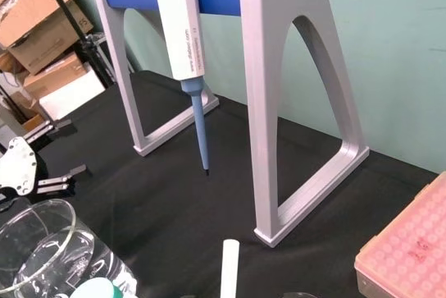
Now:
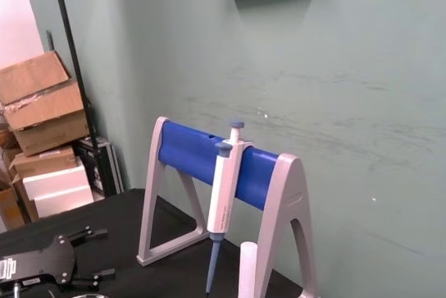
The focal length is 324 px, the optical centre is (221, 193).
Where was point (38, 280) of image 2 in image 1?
[3, 196]
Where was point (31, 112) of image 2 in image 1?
[15, 21]
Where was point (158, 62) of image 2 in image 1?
out of view
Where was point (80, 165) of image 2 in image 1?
[90, 70]
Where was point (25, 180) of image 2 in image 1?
[41, 101]
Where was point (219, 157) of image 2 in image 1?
out of view
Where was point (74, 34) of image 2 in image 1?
out of view
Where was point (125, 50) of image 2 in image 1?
out of view
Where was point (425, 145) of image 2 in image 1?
out of view
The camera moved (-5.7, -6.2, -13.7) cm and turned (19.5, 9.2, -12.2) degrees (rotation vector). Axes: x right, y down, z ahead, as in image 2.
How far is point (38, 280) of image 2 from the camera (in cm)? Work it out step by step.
Same point in image 1: (3, 196)
Lens distortion: small
With the camera's turn undone = (3, 196) rotated by (-19.5, -9.2, 12.2) degrees = (-101, 256)
Parallax in x = -101 - 38 = -139 px
Pixels from centre = -101 - 221 = -322 px
Depth = (focal length * move right - pixels from centre * move ahead) / parallax = (324 * (-5.7) - (-322) * (-13.7)) / (-139) = (-1846.8 - 4411.4) / (-139) = -6258.2 / (-139) = 45.0 cm
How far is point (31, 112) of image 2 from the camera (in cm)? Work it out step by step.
Same point in image 1: (15, 21)
Lens distortion: small
With the camera's turn undone = (15, 21) rotated by (-19.5, -9.2, 12.2) degrees = (0, 92)
Parallax in x = 0 - 31 = -31 px
Pixels from centre = 0 - 221 = -221 px
Depth = (focal length * move right - pixels from centre * move ahead) / parallax = (324 * (-5.7) - (-221) * (-13.7)) / (-31) = (-1846.8 - 3027.7) / (-31) = -4874.5 / (-31) = 157.2 cm
